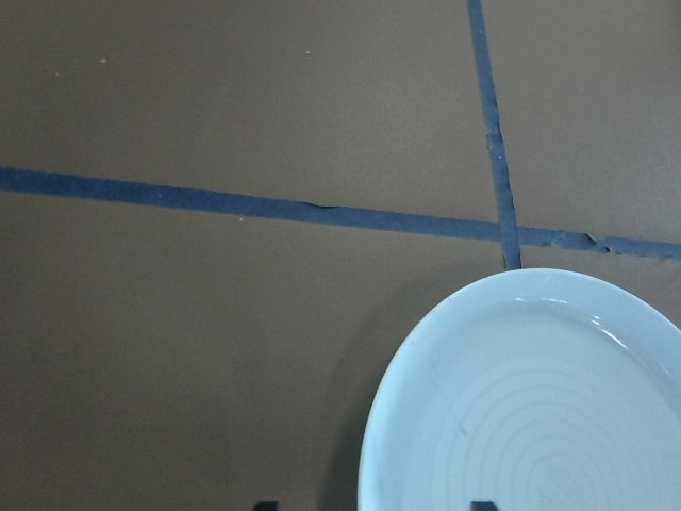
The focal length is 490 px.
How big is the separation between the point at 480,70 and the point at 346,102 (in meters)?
0.086

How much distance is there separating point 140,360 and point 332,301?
7.7 cm

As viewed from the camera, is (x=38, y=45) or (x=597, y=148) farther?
(x=597, y=148)

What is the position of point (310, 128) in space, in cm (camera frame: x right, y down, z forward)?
(-1.5, -6.2, 23.6)

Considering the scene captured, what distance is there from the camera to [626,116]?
0.970 ft

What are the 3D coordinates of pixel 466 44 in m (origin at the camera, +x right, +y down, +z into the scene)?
(0.072, -0.123, 0.283)

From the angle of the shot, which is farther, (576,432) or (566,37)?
(566,37)

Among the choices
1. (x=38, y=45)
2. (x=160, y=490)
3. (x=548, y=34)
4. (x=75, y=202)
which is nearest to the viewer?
(x=160, y=490)

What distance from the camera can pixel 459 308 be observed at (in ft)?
0.682

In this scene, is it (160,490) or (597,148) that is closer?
(160,490)

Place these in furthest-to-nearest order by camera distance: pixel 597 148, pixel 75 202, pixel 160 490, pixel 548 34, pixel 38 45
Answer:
pixel 548 34 > pixel 597 148 > pixel 38 45 > pixel 75 202 > pixel 160 490

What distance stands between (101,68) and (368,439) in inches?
7.61

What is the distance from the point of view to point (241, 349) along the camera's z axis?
0.630 ft

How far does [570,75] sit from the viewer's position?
0.296 m

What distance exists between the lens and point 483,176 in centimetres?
25.4

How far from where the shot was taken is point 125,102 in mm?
216

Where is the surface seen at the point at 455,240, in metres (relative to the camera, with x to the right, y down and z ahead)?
(0.055, -0.009, 0.236)

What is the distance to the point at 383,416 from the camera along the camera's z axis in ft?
0.606

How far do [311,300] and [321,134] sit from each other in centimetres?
8.3

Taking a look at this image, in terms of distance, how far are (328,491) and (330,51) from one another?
0.206 m

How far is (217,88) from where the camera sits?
0.757ft

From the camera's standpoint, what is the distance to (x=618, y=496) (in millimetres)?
206

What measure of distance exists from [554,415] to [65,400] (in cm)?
19.2
